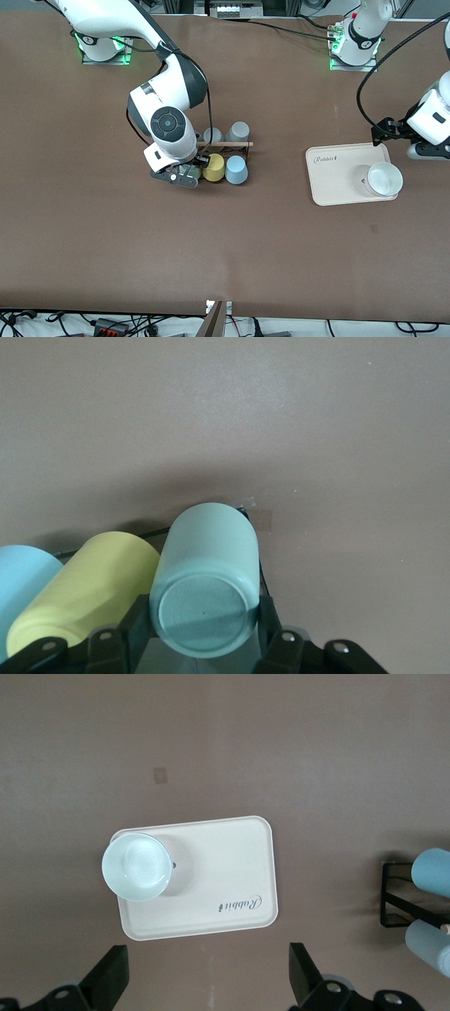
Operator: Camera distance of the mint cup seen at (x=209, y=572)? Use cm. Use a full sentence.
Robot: The mint cup seen at (x=209, y=572) appears at a camera distance of 13.3 cm.
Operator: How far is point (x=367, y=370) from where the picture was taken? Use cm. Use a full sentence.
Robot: Relative to the camera, point (x=367, y=370) sits at a depth of 26.5 cm.
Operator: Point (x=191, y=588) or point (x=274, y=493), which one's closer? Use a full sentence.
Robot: In this photo, of point (x=274, y=493) and point (x=191, y=588), the one closer to the camera is point (x=191, y=588).
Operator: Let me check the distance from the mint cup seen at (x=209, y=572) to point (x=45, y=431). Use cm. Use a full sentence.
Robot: The straight-line distance between the mint cup seen at (x=209, y=572) and point (x=45, y=431) is 23.2 cm.
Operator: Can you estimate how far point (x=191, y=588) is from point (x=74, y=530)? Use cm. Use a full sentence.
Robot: Measured point to point, point (x=74, y=530) and point (x=191, y=588) are 20.7 cm apart.
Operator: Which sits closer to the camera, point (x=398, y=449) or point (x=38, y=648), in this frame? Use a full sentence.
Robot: Of point (x=38, y=648) and point (x=398, y=449), the one nearer the lens is point (x=38, y=648).
